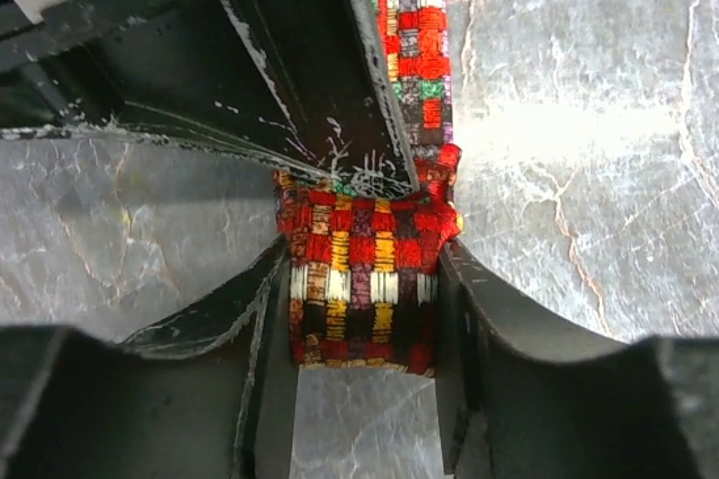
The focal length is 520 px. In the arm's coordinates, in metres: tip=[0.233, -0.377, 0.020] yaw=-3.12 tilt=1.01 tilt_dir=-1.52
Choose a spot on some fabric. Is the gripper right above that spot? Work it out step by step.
Fabric: at (362, 294)
Spot straight below the gripper: (369, 236)
Gap right in the picture: about 0.001 m
Gap up in the picture: about -0.014 m
Picture right, in the arm's axes = (cos(yaw), sin(yaw)) = (cos(-3.12), sin(-3.12)) = (-1.000, -0.022)
Picture up, in the arm's axes = (-sin(yaw), cos(yaw)) = (0.022, -1.000)
Move = gap right * picture right + gap up * picture up = 0.001 * (-1.000, -0.022) + (-0.014) * (0.022, -1.000) = (-0.001, 0.014) m
New position = tip + move = (0.233, -0.377) + (-0.001, 0.014) = (0.232, -0.363) m
Distance to move = sqrt((-0.001)^2 + 0.014^2) = 0.014 m
Lined up (within 0.02 m)? 0.014 < 0.02, so yes
